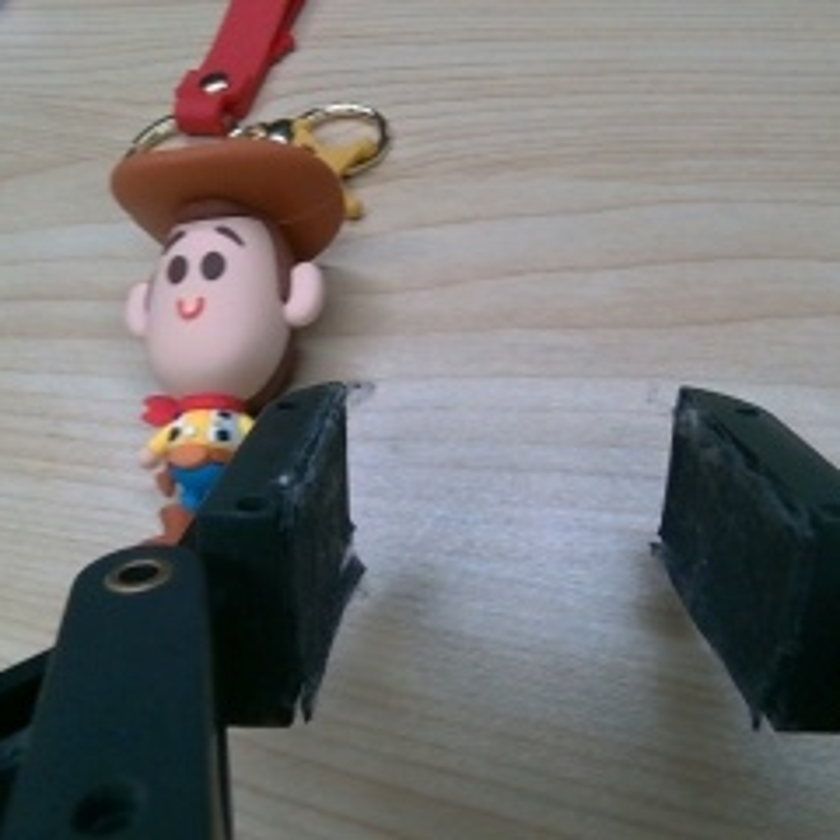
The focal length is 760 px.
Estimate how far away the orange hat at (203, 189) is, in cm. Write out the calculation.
Physical size ≈ 4.0 cm
Opposite edges: (113, 178), (342, 206)
Size in pixels = √((342 - 113)² + (206 - 178)²) = 231 px
Distance = focal length · physical size / size in pixels = 760 · 4.0 / 231 = 13.2 cm
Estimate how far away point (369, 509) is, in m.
0.13
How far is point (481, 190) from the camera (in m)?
0.16
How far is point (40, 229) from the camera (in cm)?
17.2
